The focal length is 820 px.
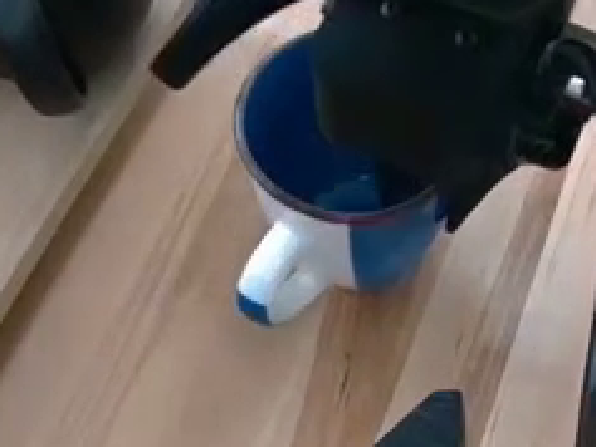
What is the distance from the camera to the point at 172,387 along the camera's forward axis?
0.374 meters

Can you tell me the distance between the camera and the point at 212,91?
444mm

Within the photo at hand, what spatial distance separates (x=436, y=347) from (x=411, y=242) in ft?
0.235

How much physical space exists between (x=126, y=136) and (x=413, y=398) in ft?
0.641

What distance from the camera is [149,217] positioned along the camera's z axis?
1.357 feet

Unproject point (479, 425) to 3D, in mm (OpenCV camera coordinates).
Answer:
(81, 90, 352)

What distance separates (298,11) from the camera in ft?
1.528

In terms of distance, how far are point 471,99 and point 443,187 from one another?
0.037 m

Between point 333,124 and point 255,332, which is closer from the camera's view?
point 333,124

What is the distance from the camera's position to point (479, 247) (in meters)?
0.391

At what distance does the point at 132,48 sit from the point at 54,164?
66mm

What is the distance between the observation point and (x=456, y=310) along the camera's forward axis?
0.378 metres

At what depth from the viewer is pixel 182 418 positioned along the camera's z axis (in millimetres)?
368

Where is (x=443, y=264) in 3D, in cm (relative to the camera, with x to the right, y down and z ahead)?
(7.1, 2.0, 38.8)

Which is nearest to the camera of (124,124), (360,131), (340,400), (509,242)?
(360,131)

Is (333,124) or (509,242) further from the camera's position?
(509,242)

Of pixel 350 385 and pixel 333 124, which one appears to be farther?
pixel 350 385

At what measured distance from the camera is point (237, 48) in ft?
1.495

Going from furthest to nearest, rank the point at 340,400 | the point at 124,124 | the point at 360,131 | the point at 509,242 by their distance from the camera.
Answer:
the point at 124,124 > the point at 509,242 > the point at 340,400 > the point at 360,131

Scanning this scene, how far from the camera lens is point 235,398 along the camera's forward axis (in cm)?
36.9

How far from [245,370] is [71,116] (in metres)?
0.135

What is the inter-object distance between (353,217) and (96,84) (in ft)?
0.520

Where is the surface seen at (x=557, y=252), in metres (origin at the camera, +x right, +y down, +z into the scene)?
(0.127, 0.014, 0.386)
